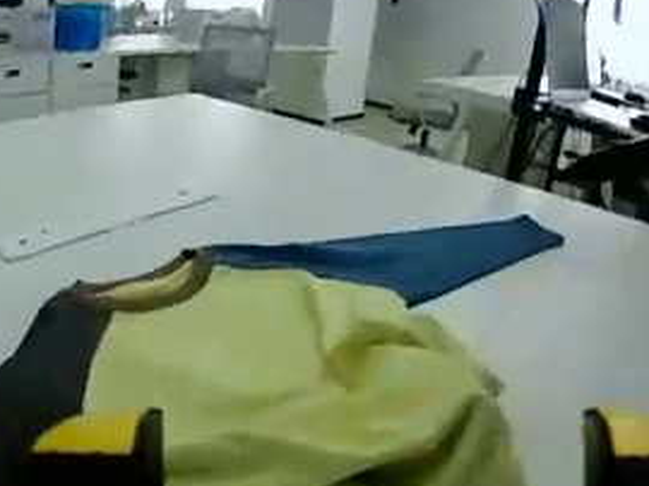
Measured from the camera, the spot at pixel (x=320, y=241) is 565 mm away.
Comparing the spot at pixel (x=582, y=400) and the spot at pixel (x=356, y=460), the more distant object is the spot at pixel (x=582, y=400).
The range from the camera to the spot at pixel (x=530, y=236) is 634 mm.
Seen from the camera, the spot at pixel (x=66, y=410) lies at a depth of 289 mm.
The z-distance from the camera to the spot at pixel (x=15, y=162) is 695 mm.
